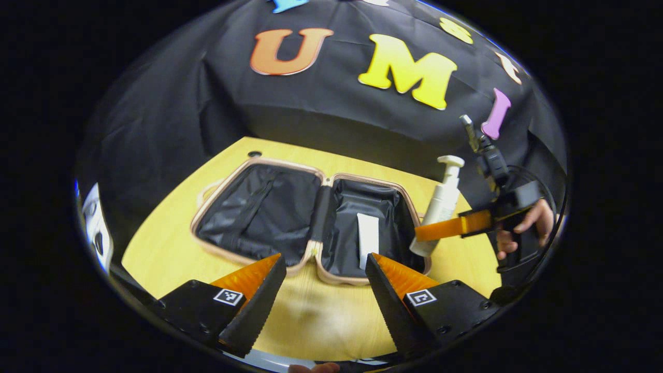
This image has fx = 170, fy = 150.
- the white tube at (367, 240) depth from viewpoint: 32 cm
- point (455, 238) camera distance: 37 cm
- depth to point (279, 307): 19 cm
- sensor-to-suitcase at (259, 207) distance: 29 cm
- point (271, 99) distance from lens: 46 cm
- distance camera to point (420, 262): 25 cm
- nearest pick (point (268, 297), point (263, 156)): Point (268, 297)
- point (357, 128) depth estimate: 51 cm
